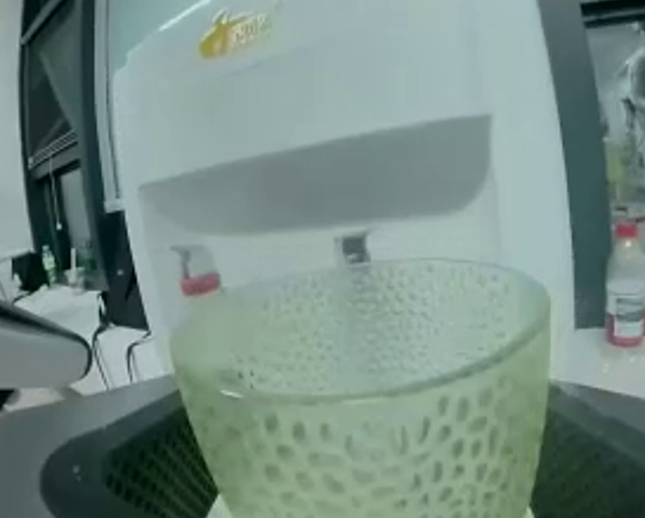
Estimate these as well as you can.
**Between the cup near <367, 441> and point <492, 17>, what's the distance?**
16.7 cm

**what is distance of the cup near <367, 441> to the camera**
5.3 cm

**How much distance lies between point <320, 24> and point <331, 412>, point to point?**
17.9 cm

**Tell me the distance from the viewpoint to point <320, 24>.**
16.1 cm

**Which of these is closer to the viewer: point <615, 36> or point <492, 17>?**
point <492, 17>

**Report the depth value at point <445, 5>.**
13.2 cm

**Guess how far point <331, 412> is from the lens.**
5.3 cm

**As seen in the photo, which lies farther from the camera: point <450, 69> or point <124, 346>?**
point <124, 346>

